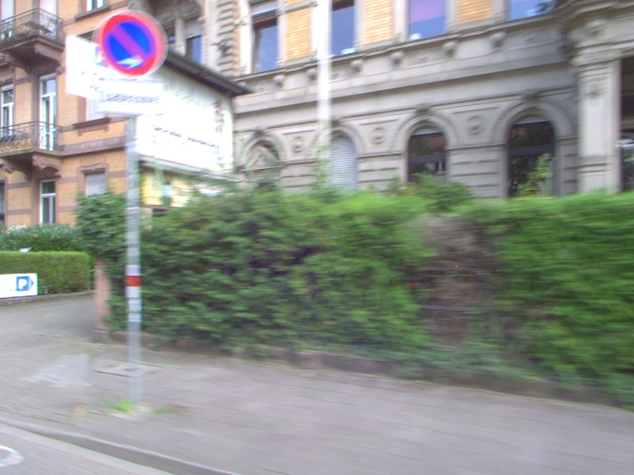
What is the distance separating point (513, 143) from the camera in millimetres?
13402

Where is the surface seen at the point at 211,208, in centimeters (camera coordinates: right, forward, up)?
(-134, 627, 35)

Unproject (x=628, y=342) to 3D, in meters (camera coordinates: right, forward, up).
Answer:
(2.79, 4.62, -0.91)

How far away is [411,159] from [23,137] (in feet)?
48.1

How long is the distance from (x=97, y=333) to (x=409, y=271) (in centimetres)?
489

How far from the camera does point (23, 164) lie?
691 inches

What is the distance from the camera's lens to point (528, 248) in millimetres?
4975

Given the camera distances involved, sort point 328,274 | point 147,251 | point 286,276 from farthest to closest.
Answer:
point 147,251 → point 286,276 → point 328,274

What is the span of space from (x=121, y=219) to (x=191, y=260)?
4.95ft

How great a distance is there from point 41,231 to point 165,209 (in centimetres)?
1086

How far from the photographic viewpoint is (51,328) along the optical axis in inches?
354

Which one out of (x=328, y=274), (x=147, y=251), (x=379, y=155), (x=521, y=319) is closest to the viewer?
(x=521, y=319)

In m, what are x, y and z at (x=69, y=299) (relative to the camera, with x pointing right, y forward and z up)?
(-6.66, 13.10, -1.62)

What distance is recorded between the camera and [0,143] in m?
18.9

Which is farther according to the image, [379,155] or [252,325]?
[379,155]

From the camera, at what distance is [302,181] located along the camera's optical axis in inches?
509

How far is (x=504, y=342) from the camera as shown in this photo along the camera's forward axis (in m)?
5.54

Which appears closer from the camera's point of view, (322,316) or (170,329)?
(322,316)

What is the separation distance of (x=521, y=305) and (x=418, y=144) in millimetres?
8079

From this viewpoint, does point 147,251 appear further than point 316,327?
Yes

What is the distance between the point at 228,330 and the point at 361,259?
6.67ft

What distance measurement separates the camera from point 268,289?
252 inches

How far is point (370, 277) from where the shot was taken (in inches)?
223
